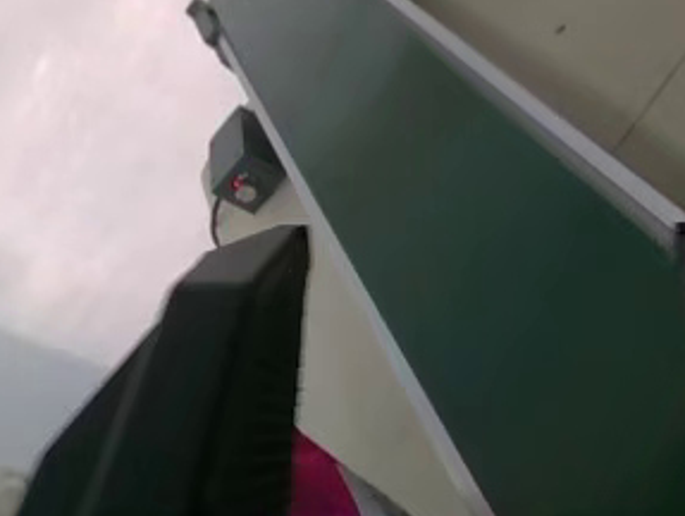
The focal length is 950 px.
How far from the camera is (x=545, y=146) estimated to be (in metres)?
0.276

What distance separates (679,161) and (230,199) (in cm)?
38.8

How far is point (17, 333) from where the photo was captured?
1.074 meters

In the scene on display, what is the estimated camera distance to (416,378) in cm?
27.9

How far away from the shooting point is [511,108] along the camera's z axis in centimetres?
30.2

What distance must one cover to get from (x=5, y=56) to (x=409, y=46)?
639 mm

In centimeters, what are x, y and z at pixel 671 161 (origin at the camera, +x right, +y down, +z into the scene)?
(12.0, -3.5, 33.2)

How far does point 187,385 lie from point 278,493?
1.6 centimetres

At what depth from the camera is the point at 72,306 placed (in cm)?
107.4

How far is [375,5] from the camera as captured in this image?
1.422 ft

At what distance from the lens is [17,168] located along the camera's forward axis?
96.9 cm

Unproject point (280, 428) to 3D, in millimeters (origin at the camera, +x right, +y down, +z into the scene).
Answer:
(-5, 15, 83)

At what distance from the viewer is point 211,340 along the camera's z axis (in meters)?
0.076

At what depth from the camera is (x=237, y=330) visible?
0.078 m

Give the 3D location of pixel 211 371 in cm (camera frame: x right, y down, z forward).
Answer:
(-1.0, 0.9, 7.3)
